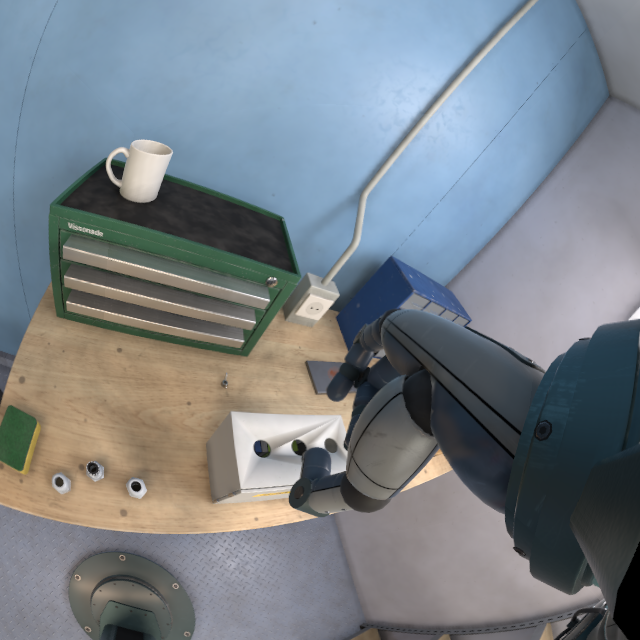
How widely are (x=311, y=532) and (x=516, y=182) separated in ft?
6.184

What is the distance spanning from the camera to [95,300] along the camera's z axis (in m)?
0.377

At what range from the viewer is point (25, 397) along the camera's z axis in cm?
26.0

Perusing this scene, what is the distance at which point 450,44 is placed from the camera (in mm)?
380

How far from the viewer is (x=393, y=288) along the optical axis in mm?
774

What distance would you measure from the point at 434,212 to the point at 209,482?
0.948 meters

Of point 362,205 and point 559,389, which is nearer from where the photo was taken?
point 559,389

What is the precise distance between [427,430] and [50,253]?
0.548 metres

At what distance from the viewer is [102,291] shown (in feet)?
1.144

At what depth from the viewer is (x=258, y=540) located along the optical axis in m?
1.013

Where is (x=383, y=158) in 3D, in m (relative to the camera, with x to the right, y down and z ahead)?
(0.169, -0.431, 0.633)

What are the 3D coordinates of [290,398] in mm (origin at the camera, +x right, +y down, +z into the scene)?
(-70, 185, 628)

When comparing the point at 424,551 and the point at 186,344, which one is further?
the point at 424,551

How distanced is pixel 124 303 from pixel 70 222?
18.4 centimetres

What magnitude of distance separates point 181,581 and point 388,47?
191.6 centimetres

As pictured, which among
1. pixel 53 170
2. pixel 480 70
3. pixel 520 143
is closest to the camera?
pixel 53 170

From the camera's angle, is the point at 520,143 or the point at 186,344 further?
the point at 520,143

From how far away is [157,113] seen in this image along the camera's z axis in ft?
1.332

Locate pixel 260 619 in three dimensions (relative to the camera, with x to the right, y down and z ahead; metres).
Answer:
(-0.273, 1.376, 0.694)

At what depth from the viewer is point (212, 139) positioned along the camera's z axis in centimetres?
49.8

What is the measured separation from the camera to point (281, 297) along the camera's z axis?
1.692 feet

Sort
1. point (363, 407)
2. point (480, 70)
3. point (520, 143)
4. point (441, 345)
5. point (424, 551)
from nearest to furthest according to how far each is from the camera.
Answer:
point (441, 345), point (363, 407), point (480, 70), point (520, 143), point (424, 551)

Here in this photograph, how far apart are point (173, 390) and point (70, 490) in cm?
28.3
